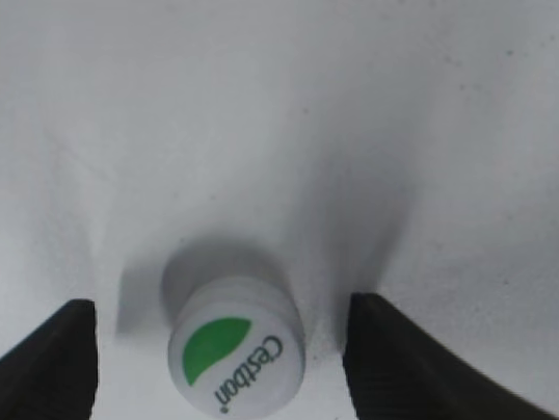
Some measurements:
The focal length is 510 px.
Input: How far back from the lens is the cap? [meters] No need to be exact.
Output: 0.11 m
